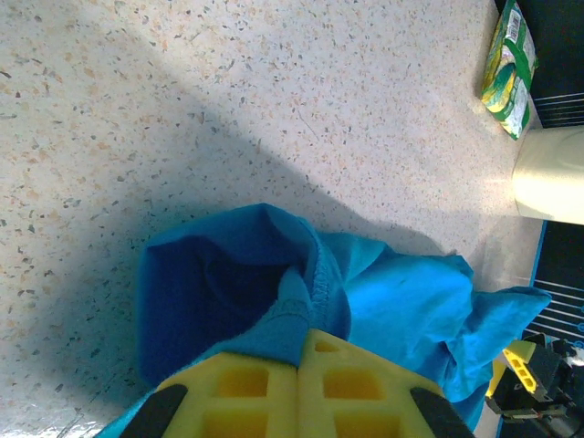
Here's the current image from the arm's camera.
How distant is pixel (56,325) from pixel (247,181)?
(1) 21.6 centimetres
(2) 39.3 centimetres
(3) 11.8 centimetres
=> (3) 11.8 centimetres
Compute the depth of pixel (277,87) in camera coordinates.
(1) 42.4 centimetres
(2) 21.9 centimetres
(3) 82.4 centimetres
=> (2) 21.9 centimetres
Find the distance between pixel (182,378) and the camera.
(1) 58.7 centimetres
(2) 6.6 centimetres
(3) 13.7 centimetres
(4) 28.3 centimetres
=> (2) 6.6 centimetres
